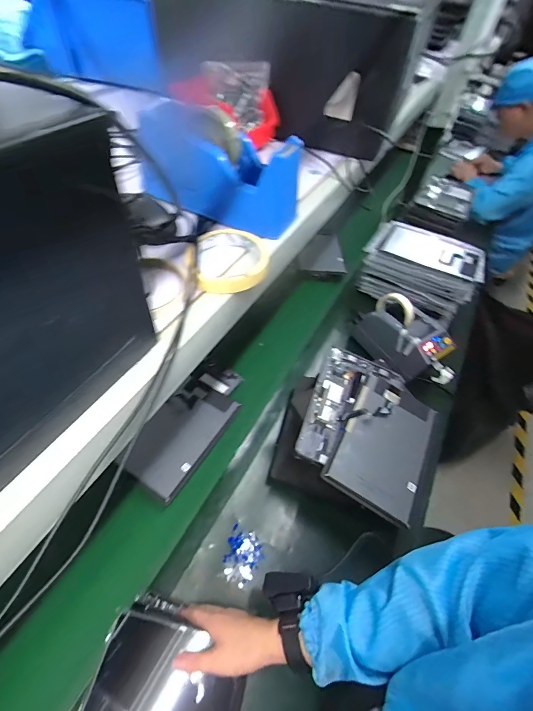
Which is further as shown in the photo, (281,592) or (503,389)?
(503,389)

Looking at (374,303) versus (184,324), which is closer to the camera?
(184,324)

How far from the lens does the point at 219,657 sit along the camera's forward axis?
41.6 centimetres

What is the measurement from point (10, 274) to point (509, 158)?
1936mm

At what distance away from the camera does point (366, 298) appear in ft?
3.211

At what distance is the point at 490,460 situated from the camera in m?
1.504

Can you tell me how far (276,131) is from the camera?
587 millimetres

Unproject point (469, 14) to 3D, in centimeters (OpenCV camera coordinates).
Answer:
(66.1, -110.7, 110.8)

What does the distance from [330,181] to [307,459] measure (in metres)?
0.441

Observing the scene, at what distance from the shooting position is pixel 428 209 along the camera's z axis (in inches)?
45.75

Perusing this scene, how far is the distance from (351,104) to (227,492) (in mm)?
701

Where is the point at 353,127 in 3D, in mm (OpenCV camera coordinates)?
(140, -367, 548)

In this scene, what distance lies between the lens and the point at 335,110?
0.537 metres

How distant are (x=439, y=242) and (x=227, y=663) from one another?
1013mm

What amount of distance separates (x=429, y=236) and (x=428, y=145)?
2.213 ft

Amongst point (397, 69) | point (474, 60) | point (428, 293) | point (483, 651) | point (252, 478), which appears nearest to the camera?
point (483, 651)

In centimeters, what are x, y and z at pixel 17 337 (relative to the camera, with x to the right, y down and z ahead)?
(-13.4, -1.0, 18.3)

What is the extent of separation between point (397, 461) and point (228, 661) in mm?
388

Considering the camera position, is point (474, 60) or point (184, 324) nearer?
point (184, 324)

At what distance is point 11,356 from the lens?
18.4cm

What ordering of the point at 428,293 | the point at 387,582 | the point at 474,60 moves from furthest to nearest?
the point at 474,60 → the point at 428,293 → the point at 387,582

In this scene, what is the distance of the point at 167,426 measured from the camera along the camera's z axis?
28.32 inches

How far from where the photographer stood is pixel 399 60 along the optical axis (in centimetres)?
49.4
